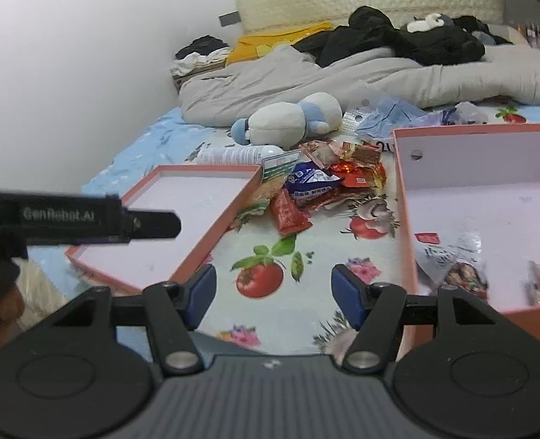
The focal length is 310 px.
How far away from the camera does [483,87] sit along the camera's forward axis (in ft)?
2.048

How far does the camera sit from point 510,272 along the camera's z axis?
1.026ft

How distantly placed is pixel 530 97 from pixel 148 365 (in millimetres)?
969

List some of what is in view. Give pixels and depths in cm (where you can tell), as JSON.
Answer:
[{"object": "blue-white packet", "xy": [310, 185], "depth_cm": 50.9}, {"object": "box", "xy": [406, 205]}, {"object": "lid", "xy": [210, 234], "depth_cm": 50.4}]

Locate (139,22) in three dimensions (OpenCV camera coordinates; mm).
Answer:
(-844, -1240, 1558)

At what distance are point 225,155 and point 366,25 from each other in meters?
0.820

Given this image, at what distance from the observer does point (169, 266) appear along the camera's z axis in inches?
19.77

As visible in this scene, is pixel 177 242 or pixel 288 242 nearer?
pixel 288 242

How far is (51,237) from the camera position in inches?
4.53

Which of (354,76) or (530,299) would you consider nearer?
(530,299)

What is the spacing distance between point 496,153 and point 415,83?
38.4 centimetres

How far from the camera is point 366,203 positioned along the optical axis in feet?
1.678

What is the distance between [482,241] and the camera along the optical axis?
1.202ft

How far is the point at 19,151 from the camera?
1.031 metres

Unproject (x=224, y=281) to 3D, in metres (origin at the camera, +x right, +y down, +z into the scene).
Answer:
(-0.067, 0.092, 0.451)

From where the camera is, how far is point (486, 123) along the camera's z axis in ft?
1.620

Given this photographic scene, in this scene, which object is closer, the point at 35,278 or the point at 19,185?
the point at 35,278

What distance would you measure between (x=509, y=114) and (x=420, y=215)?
48.5 cm
